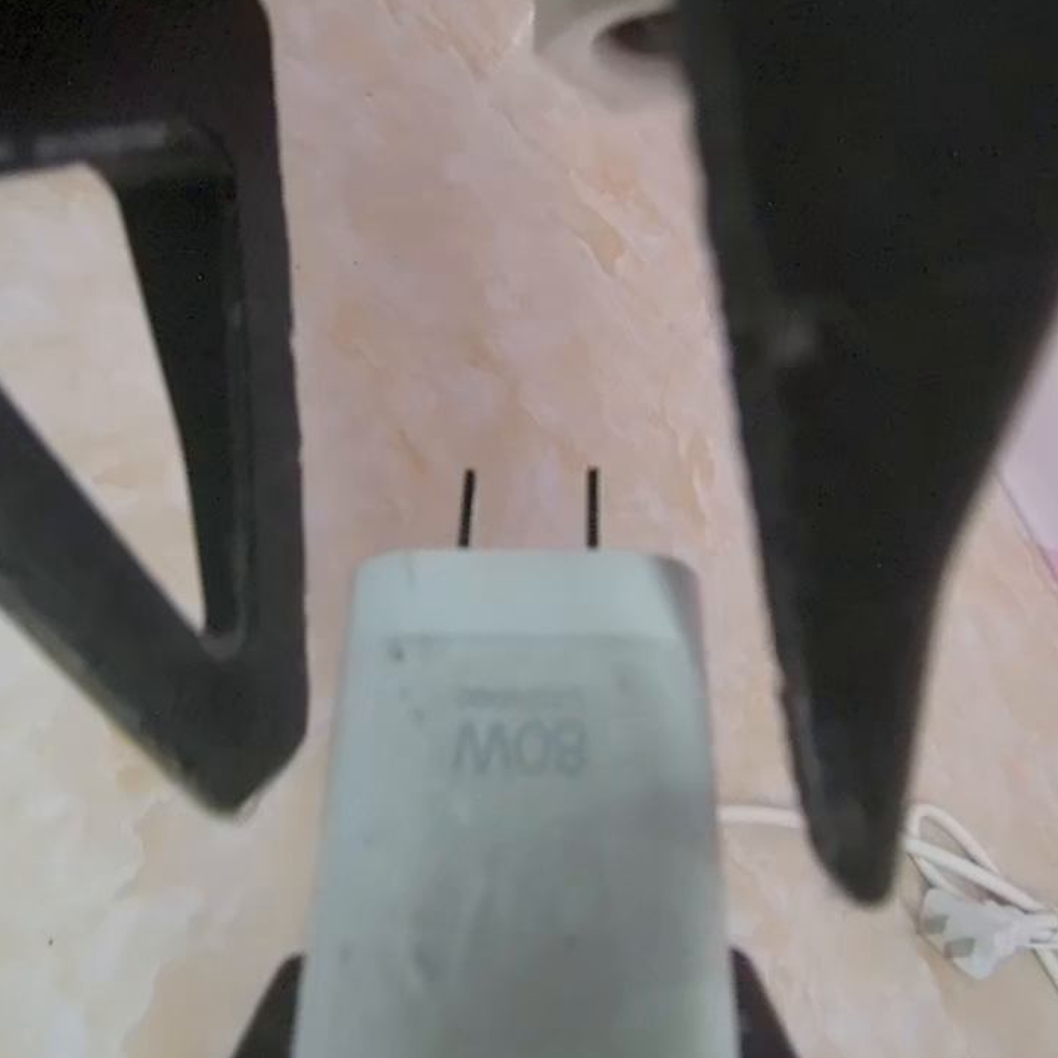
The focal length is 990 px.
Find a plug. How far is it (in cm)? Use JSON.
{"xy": [520, 794], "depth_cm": 7.1}
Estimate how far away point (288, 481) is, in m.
0.11
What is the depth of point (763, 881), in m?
0.36
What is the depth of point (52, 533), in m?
0.08
